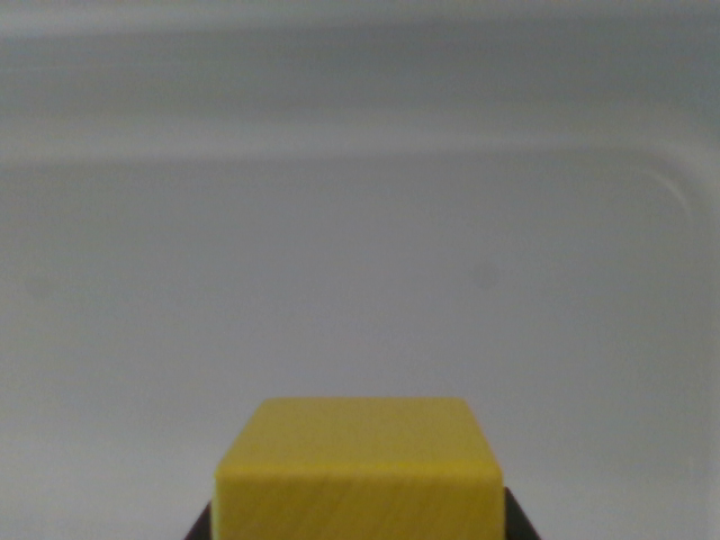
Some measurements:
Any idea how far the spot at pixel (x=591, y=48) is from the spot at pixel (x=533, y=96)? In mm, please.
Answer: 36 millimeters
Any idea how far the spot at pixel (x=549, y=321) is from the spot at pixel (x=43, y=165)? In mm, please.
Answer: 281 millimeters
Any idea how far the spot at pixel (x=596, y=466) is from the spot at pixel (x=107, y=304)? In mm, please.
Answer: 276 millimeters
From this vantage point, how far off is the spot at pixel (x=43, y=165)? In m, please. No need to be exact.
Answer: 0.37 meters
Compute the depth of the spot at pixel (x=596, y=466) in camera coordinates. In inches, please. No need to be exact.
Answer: 15 inches
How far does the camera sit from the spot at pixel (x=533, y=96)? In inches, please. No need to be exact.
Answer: 14 inches
